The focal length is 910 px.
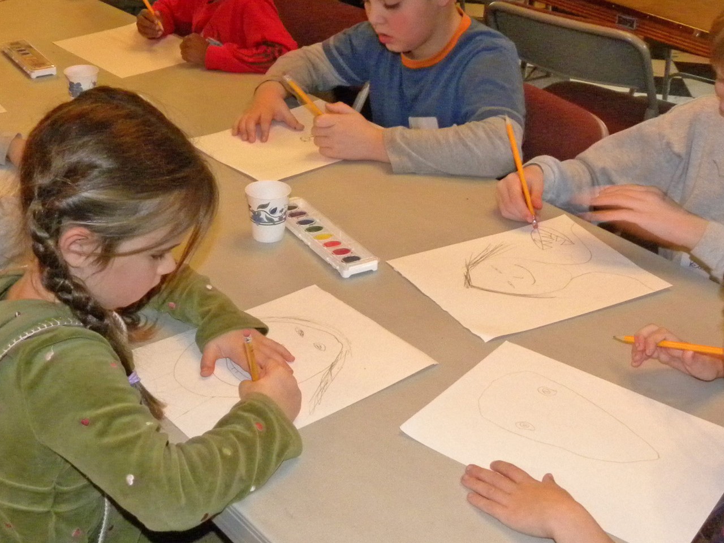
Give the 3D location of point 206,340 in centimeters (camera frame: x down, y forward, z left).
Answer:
(9, 113, 19)

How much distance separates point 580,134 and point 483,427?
94cm

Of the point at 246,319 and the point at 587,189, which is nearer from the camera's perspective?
the point at 246,319

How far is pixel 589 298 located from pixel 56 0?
209 centimetres

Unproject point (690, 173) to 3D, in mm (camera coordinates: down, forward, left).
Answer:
(-174, 1669, -582)

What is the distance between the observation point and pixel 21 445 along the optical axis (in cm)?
93

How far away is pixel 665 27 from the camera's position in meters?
2.95

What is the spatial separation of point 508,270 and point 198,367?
0.50 meters

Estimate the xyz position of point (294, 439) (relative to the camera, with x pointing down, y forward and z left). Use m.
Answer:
(0.18, 0.96, 0.07)

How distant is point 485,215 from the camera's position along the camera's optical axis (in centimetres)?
155

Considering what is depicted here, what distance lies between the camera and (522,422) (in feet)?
3.42

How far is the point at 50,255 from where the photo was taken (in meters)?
0.93

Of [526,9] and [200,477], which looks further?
[526,9]

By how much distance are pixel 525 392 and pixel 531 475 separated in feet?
0.50

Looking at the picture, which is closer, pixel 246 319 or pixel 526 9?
pixel 246 319

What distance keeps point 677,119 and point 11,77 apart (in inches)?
58.4

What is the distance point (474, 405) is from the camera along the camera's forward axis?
1.07 metres

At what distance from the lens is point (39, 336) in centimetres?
89

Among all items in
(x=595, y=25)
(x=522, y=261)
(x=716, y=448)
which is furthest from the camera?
(x=595, y=25)

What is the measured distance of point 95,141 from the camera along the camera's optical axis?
91 centimetres

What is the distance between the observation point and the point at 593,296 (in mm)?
1308

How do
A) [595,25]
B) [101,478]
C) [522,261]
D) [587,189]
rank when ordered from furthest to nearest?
[595,25]
[587,189]
[522,261]
[101,478]

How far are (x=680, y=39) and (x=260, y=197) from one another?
200 centimetres
